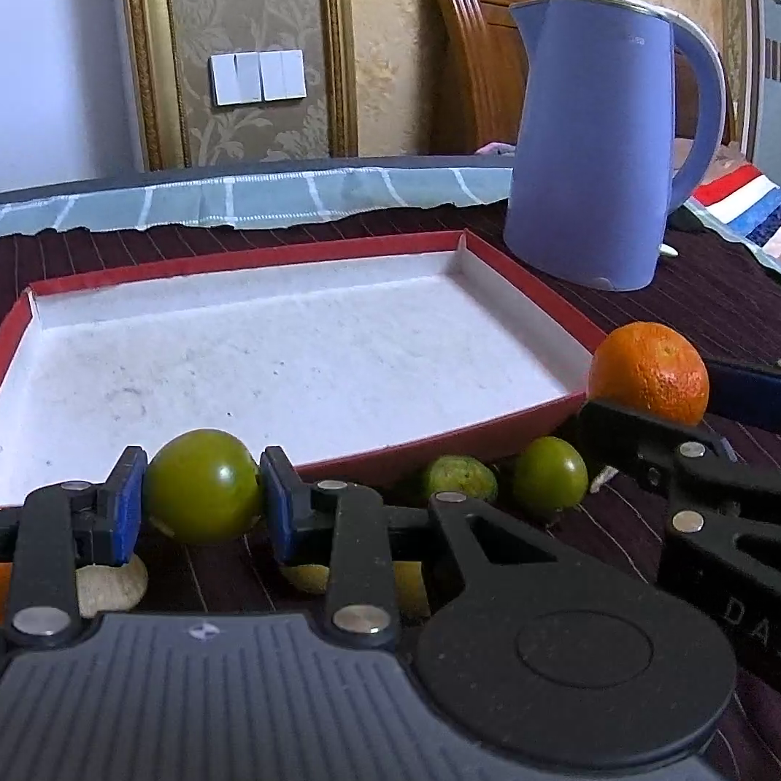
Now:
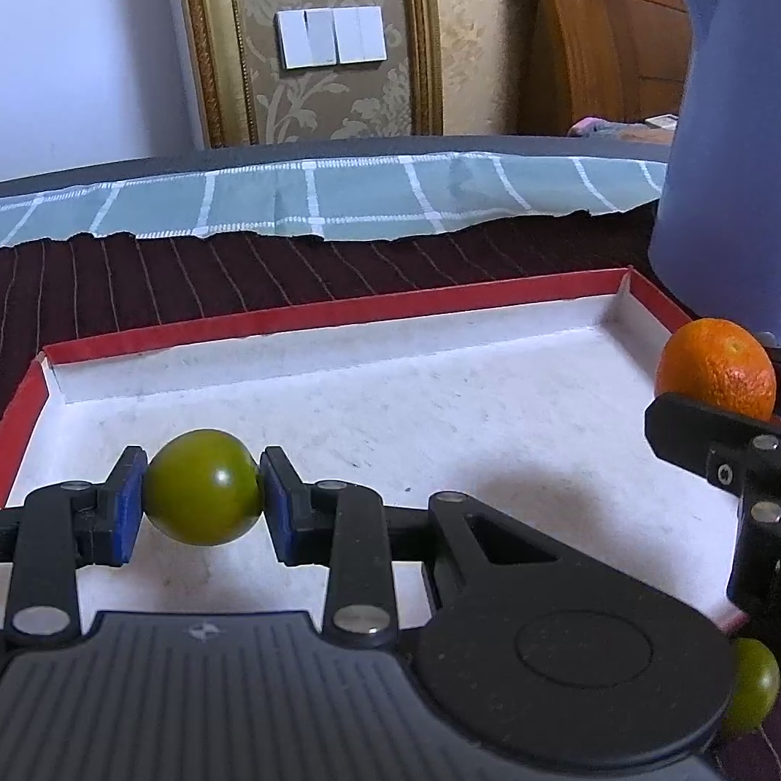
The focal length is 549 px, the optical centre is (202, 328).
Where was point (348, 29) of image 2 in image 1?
[273, 70]
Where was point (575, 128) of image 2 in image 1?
[479, 152]
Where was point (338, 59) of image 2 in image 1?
[263, 97]
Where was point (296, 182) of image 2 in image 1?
[218, 192]
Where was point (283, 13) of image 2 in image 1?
[216, 57]
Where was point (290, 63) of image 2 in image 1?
[221, 100]
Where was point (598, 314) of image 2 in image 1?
[443, 268]
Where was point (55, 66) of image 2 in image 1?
[16, 99]
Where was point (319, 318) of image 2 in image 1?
[222, 264]
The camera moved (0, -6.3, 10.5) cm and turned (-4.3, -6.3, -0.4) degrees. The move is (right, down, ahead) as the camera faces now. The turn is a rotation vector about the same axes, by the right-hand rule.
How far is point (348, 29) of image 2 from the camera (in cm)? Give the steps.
Match in image 1: (273, 70)
Lens distortion: too large to triangulate
Depth ~ 72.0 cm
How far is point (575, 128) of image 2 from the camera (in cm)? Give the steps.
Match in image 1: (479, 152)
Lens distortion: too large to triangulate
Depth ~ 72.6 cm
